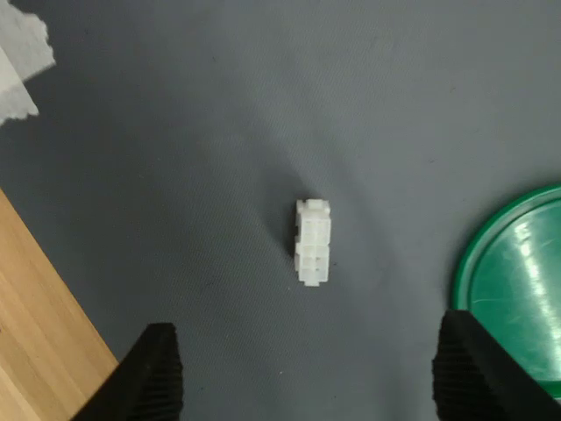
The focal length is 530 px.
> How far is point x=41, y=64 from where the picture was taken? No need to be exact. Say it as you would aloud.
one hundred eighty-four millimetres
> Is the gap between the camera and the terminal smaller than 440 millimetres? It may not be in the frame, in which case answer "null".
yes
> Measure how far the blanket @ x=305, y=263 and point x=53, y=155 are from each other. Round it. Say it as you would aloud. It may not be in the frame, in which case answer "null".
null
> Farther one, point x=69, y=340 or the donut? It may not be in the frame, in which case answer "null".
null
